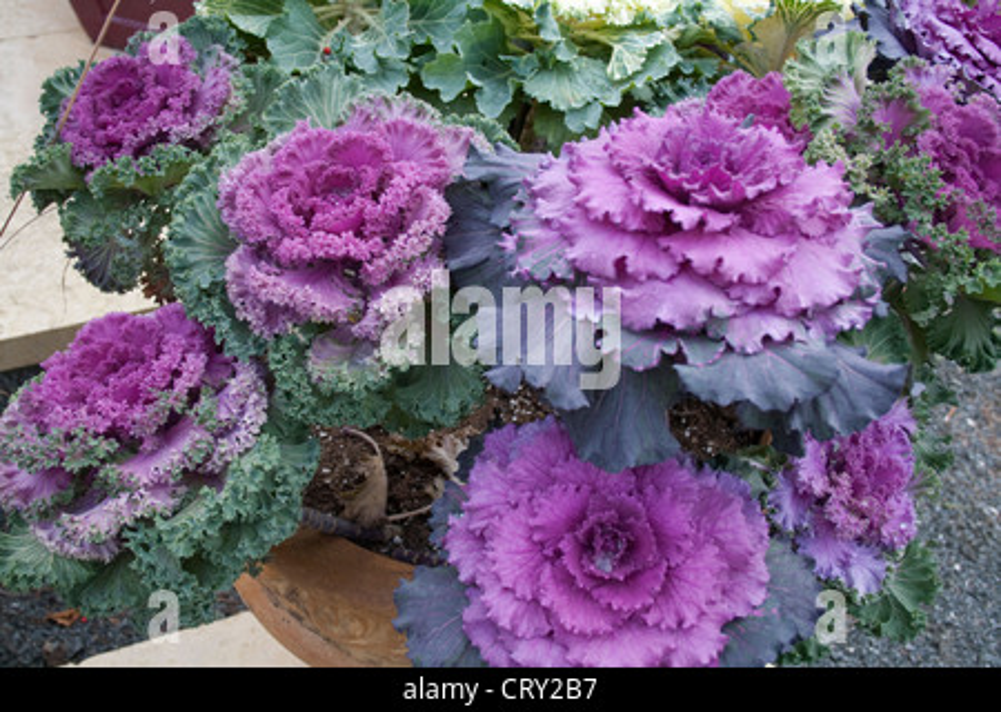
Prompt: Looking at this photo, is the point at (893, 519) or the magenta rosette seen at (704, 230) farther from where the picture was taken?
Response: The point at (893, 519).

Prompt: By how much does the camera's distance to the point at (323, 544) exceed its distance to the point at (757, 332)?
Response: Around 28.9 centimeters.

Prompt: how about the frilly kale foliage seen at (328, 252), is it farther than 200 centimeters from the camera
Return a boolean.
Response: False

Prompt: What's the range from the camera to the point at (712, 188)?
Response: Around 71.7 centimeters.

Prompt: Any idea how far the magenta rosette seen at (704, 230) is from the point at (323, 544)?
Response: Around 41.1 centimeters.

